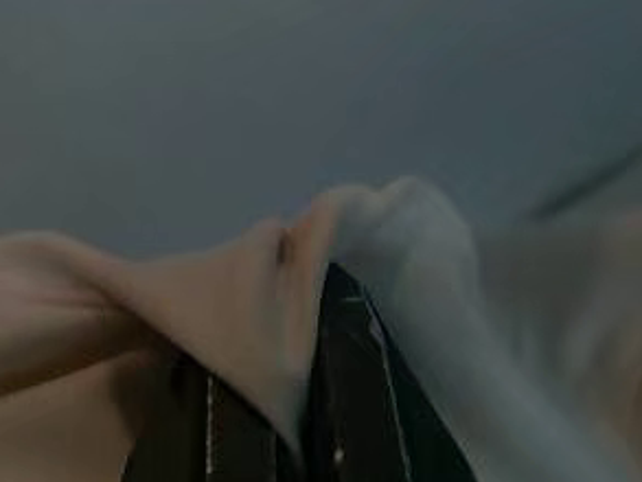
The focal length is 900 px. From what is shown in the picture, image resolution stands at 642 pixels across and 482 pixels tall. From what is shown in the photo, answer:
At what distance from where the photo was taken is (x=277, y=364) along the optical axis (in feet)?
0.270

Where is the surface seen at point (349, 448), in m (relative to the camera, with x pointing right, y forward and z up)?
(0.002, 0.075, -0.017)

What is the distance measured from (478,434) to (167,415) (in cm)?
3.8

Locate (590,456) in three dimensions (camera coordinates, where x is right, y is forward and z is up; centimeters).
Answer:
(3.0, 10.6, -2.4)

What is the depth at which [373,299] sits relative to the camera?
102 mm

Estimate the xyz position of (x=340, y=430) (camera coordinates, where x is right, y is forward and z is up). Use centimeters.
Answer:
(0.1, 7.6, -1.6)

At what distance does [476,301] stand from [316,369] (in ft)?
0.108

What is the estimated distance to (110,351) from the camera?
108 millimetres

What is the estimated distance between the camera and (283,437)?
0.078 metres

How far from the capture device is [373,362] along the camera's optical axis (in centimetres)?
8.3

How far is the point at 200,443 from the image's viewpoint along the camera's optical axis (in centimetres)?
7.7

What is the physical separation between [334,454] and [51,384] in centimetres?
4.8

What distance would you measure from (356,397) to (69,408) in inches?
1.70

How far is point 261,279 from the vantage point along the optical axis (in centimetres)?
9.2

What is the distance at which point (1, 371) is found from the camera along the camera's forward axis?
10.8 cm

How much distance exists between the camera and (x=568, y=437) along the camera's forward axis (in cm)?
10.6
